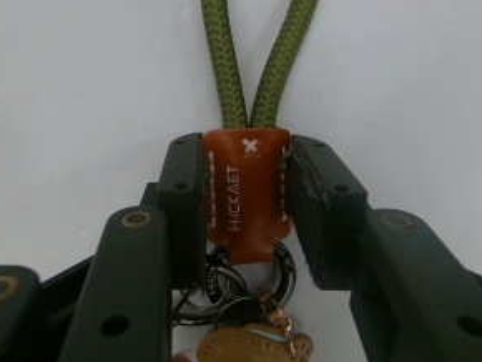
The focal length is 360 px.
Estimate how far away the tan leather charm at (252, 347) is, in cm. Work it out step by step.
Physical size ≈ 3.0 cm
Opposite edges: (198, 347), (313, 347)
Size in pixels = 313 - 198 = 115 px
Depth = focal length × physical size / size in pixels = 360 × 3.0 / 115 = 9.4 cm
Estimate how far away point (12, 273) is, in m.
0.062
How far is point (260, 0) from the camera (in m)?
0.105
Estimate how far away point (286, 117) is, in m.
0.110
